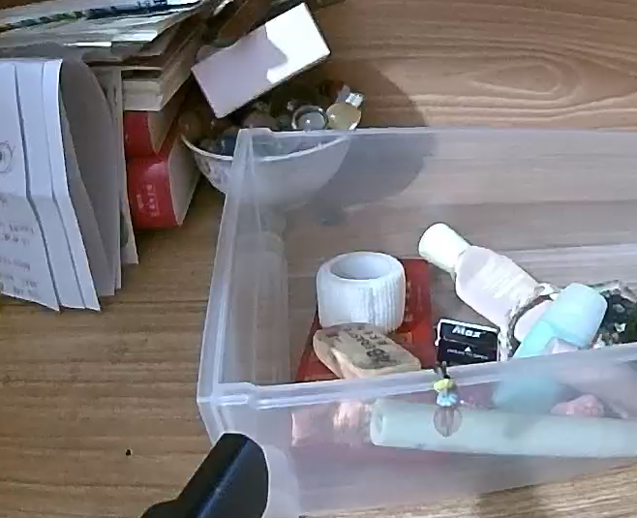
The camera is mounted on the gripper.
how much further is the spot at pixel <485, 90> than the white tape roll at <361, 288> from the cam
15.7 centimeters
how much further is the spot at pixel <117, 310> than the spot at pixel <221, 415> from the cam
15.0 centimeters
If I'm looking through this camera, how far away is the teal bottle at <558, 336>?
22.9 centimeters
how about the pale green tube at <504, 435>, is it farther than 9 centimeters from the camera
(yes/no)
yes
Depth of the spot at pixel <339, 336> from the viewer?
22.4 centimeters
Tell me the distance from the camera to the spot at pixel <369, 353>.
21.0 centimeters
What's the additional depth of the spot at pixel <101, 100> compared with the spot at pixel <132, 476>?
5.4 centimeters
